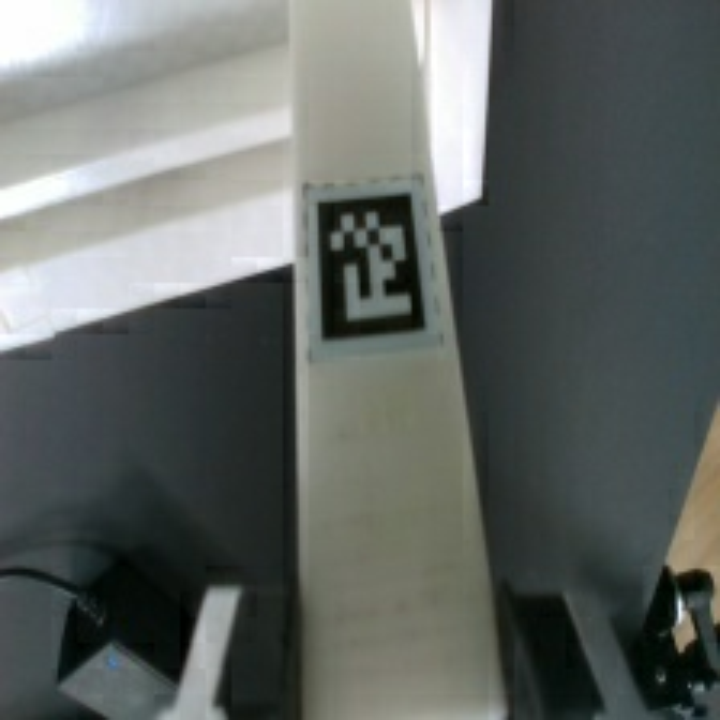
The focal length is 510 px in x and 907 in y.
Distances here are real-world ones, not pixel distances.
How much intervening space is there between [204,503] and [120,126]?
0.164 m

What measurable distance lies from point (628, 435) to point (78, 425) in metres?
0.334

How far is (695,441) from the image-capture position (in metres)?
0.353

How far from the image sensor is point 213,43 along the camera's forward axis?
0.613 feet

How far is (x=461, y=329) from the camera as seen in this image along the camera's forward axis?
0.902 feet

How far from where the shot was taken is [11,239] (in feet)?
0.626

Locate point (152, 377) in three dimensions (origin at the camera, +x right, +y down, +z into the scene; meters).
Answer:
(-0.109, 0.007, 0.261)

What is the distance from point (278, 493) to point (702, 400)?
0.277 meters

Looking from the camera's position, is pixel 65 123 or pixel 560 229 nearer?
pixel 65 123

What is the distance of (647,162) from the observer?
0.243 meters

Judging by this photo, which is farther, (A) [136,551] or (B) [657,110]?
(A) [136,551]

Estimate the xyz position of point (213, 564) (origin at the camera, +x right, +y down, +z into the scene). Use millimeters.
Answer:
(-101, 79, 339)

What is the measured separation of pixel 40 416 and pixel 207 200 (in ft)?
0.459

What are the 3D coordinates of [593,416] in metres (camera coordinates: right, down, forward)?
(0.145, 0.022, 0.324)

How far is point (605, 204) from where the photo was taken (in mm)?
251

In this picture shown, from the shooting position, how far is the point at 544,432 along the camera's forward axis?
0.325 metres

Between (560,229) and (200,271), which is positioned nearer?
(200,271)

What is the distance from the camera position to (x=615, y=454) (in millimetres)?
347

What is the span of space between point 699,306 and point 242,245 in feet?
0.849

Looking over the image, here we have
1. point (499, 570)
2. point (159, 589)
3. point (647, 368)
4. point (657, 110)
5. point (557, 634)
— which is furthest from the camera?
point (499, 570)

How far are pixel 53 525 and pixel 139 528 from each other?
0.047 m

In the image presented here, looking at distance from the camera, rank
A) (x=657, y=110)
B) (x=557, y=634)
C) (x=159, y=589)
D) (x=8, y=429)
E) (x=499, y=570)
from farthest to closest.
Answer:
(x=499, y=570) > (x=159, y=589) > (x=8, y=429) > (x=657, y=110) > (x=557, y=634)

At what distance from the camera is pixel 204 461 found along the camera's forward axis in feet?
0.966
